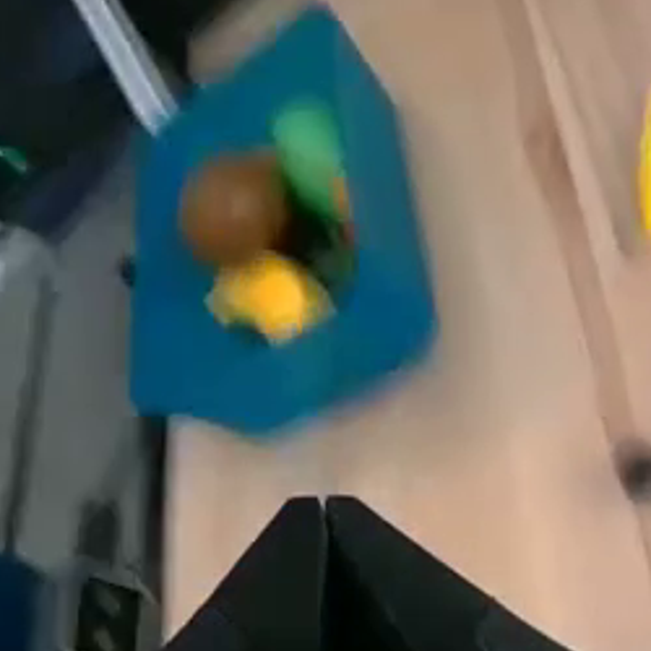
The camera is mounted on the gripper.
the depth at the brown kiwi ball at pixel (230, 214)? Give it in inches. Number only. 15.0
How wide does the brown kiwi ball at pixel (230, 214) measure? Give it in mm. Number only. 49
